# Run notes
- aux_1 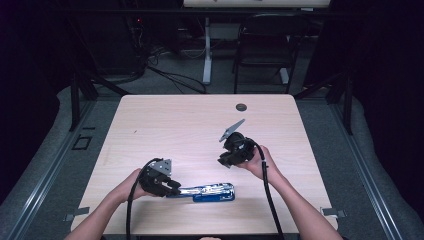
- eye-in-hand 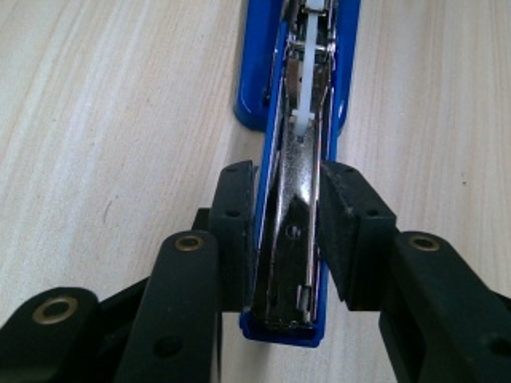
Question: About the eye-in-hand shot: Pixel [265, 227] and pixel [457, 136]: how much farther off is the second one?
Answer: About 7.3 cm

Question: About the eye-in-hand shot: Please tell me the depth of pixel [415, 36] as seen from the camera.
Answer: About 18.3 cm

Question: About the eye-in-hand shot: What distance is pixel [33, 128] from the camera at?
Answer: About 14.1 cm

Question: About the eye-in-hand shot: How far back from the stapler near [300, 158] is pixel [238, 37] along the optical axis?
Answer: About 6.5 cm

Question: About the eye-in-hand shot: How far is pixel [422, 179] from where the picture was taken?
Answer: About 15.8 cm

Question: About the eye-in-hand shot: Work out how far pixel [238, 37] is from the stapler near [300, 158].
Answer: About 9.4 cm

